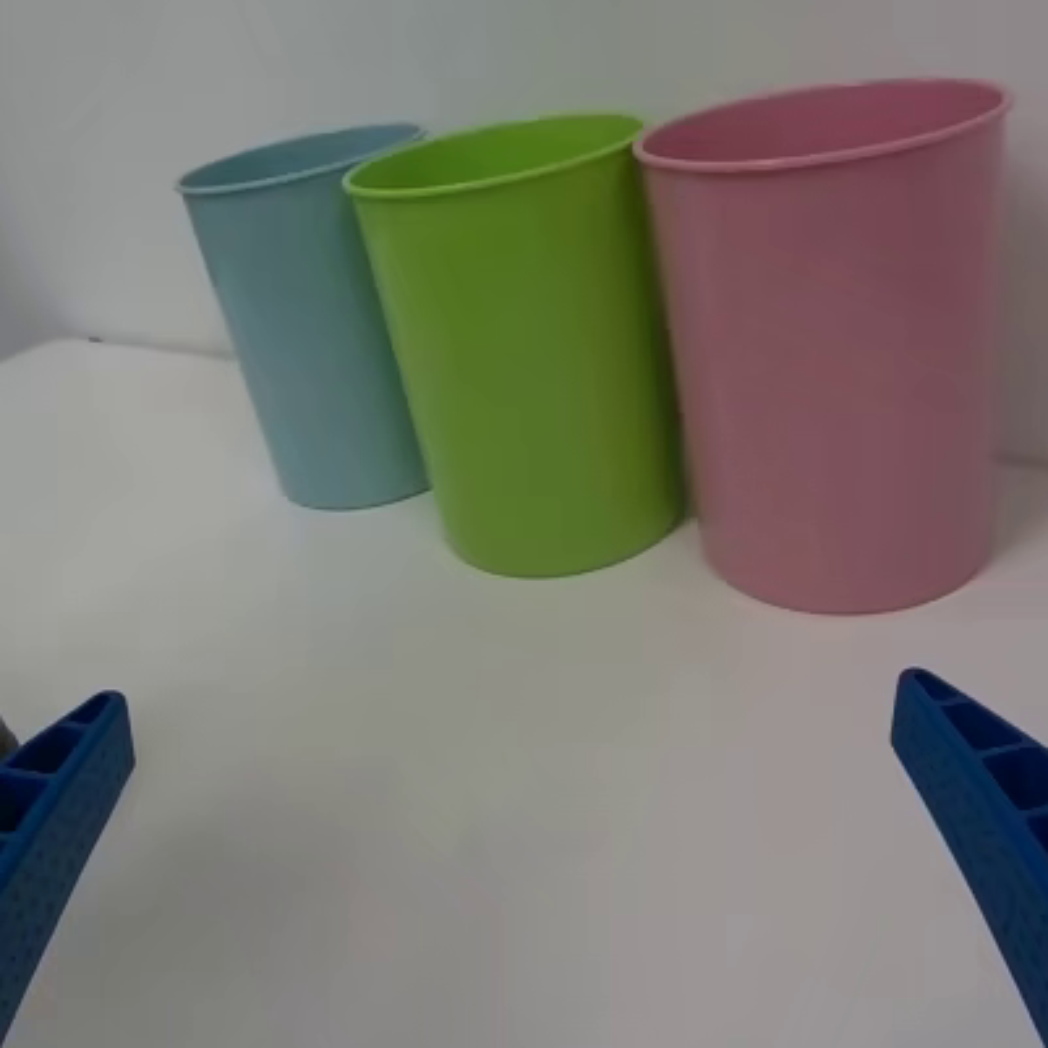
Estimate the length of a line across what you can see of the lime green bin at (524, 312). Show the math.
Actual size ≈ 26.7 cm
Edge pixels: (489, 126), (553, 573)
Apparent size = √((553 − 489)² + (573 − 126)²) = 452 px
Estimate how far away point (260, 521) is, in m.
0.692
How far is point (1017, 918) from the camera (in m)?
0.106
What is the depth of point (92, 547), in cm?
70.0
